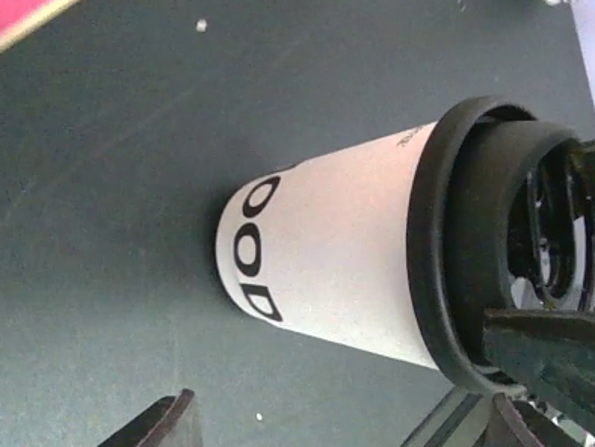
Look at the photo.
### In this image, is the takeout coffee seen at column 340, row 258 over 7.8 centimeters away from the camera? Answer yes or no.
Yes.

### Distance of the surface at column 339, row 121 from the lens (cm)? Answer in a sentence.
From the lens, the surface at column 339, row 121 is about 30.4 centimeters away.

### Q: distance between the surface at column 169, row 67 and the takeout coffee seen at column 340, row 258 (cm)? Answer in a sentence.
The takeout coffee seen at column 340, row 258 lies at a distance from the surface at column 169, row 67 of about 11.3 centimeters.

